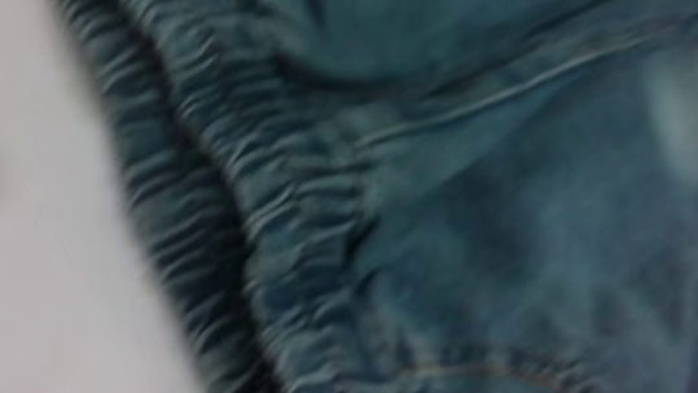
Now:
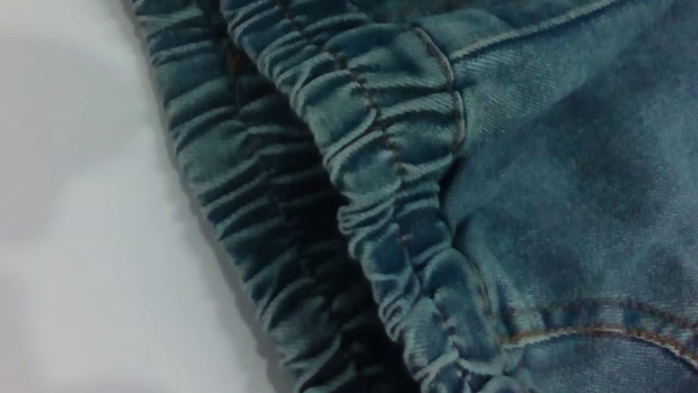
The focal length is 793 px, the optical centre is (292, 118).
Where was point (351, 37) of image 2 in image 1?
[277, 122]
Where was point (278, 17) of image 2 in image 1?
[218, 103]
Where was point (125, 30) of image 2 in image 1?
[93, 109]
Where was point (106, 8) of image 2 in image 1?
[77, 92]
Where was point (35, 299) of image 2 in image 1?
[7, 328]
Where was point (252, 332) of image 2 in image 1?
[188, 363]
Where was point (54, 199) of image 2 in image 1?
[26, 246]
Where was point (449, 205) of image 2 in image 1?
[358, 262]
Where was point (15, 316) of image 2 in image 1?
out of view
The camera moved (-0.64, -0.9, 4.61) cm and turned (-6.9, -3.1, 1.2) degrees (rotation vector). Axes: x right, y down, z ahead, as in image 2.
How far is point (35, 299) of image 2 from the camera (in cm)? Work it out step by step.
Match in image 1: (7, 328)
Lens distortion: small
Corrected for the turn = (7, 328) rotated by (6.9, 3.1, -1.2) degrees = (64, 231)
Shift in y = 231 - 299 = -68 px
Pixels from centre = 231 - 118 = 113 px
Depth = (focal length * move down - pixels from centre * move ahead) / shift = (793 * (-0.9) - 113 * 4.61) / (-68) = (-713.7 - 520.93) / (-68) = -1234.63 / (-68) = 18.2 cm
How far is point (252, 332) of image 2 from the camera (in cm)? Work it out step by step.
Match in image 1: (188, 363)
Lens distortion: small
Corrected for the turn = (188, 363) rotated by (6.9, 3.1, -1.2) degrees = (238, 262)
Shift in y = 262 - 332 = -70 px
Pixels from centre = 262 - 118 = 144 px
Depth = (focal length * move down - pixels from centre * move ahead) / shift = (793 * (-0.9) - 144 * 4.61) / (-70) = (-713.7 - 663.84) / (-70) = -1377.54 / (-70) = 19.7 cm
